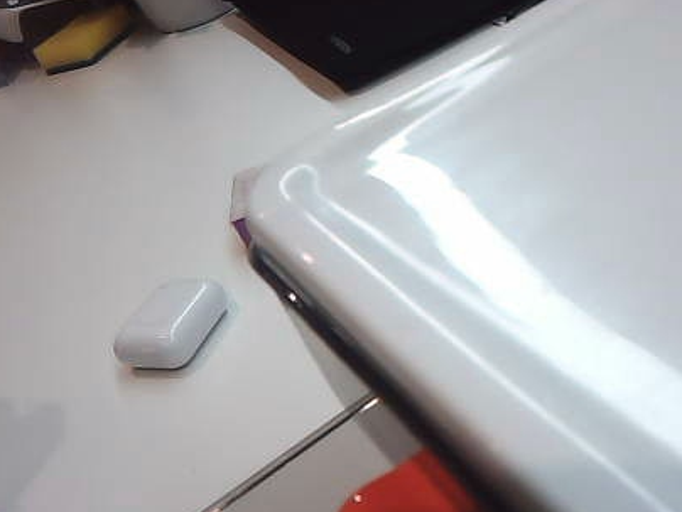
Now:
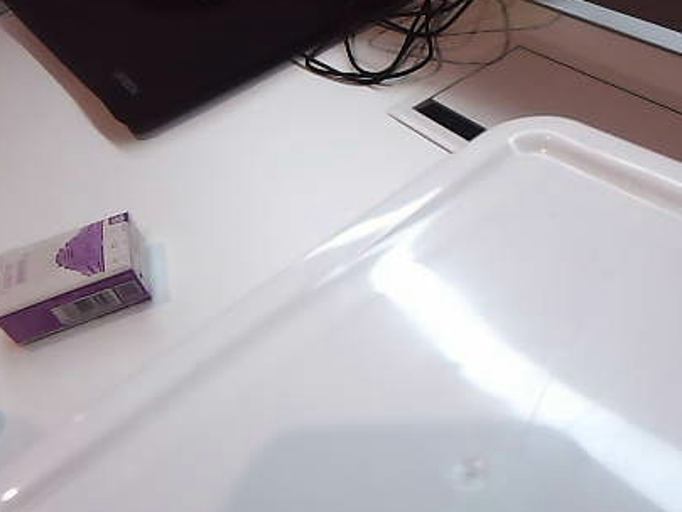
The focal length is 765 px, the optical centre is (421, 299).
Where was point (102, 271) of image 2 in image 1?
hidden
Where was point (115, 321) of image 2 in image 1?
hidden
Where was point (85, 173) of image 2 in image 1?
[303, 122]
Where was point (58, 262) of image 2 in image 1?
hidden
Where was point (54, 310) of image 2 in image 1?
hidden
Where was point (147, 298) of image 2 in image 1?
hidden
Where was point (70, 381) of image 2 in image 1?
hidden
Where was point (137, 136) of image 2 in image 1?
[350, 93]
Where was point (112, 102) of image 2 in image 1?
[327, 61]
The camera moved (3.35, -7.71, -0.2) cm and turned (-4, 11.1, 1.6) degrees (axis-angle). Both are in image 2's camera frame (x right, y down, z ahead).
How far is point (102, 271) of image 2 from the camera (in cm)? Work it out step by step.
In image 1: hidden, so can't triangulate
Depth: about 40.0 cm
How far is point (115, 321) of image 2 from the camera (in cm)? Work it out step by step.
In image 1: hidden, so can't triangulate
Depth: about 41.2 cm
